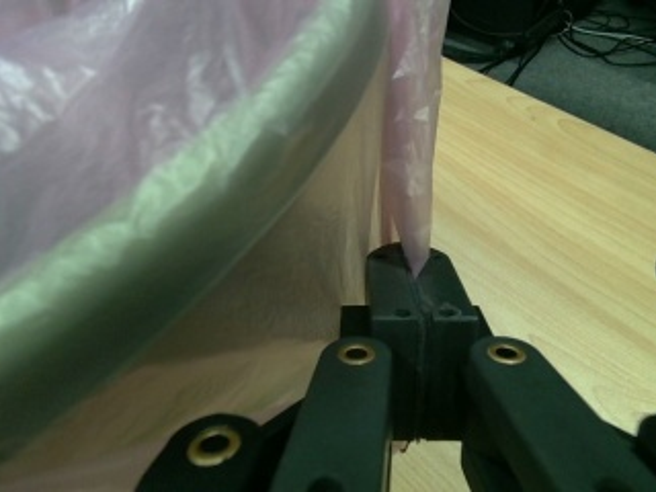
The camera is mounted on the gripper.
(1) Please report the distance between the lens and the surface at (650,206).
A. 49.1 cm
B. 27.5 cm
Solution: B
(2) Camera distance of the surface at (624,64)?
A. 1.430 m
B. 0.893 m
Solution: A
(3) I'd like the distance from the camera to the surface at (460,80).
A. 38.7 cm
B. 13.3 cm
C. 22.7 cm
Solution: A
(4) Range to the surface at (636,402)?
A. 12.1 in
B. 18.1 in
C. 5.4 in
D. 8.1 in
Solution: D
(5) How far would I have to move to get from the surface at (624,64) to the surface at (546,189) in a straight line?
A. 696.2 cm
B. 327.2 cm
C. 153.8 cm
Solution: C
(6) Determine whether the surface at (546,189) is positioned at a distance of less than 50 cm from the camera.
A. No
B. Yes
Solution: B
